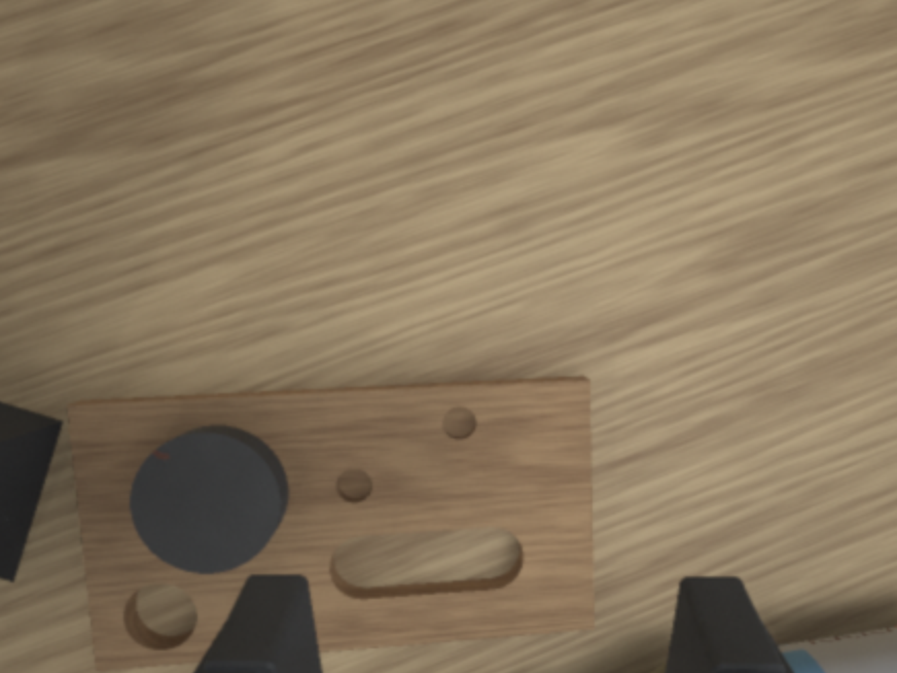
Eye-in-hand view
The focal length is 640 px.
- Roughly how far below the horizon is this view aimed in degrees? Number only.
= 86
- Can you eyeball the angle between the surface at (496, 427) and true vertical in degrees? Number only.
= 90
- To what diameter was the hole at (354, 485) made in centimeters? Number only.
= 1.2
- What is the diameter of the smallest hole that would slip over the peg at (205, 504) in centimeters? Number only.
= 4.4
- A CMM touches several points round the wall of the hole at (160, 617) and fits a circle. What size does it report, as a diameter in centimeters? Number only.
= 2.3
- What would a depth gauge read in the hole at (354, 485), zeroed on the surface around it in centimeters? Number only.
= 0.6
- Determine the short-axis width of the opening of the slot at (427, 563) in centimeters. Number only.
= 2.2
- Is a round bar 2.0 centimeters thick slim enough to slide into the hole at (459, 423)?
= no
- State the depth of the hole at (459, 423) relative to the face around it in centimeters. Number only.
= 0.4
